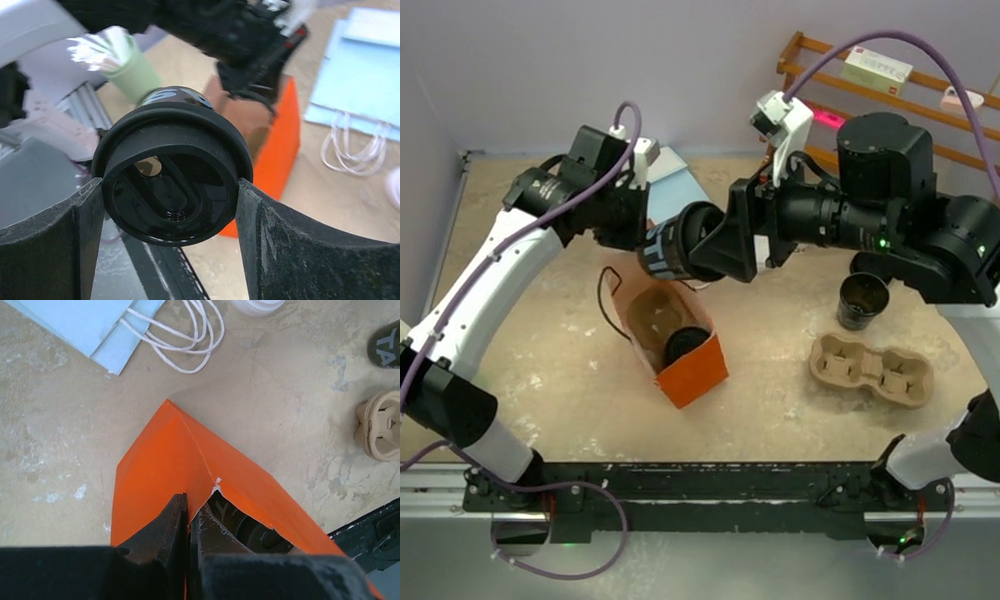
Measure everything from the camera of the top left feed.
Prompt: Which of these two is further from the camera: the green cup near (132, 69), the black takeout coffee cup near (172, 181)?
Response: The green cup is further.

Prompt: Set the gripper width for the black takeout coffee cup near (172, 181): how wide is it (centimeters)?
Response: It measures about 8.3 centimeters.

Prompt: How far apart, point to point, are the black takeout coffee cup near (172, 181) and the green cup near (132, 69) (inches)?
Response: It comes to 20.7 inches.

